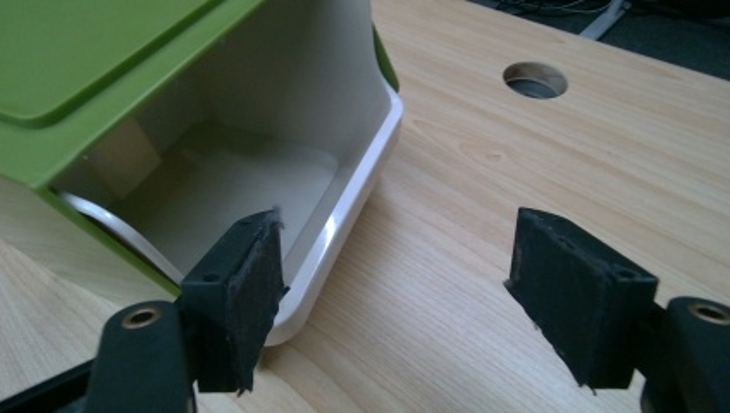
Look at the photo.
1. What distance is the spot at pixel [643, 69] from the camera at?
31 cm
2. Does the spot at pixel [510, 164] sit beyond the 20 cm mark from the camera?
Yes
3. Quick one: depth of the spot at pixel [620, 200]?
23 cm
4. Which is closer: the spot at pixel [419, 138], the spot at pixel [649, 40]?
The spot at pixel [419, 138]
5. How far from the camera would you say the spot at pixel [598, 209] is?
22 cm
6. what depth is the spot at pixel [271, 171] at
25 cm
